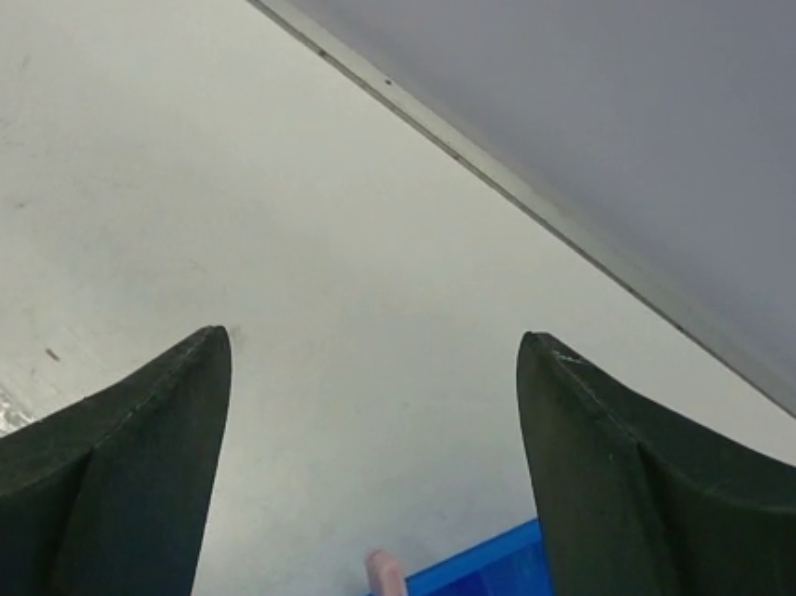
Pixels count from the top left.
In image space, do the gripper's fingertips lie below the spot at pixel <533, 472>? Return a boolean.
False
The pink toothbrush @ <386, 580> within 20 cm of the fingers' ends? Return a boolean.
False
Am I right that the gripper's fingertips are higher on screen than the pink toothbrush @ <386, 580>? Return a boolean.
True
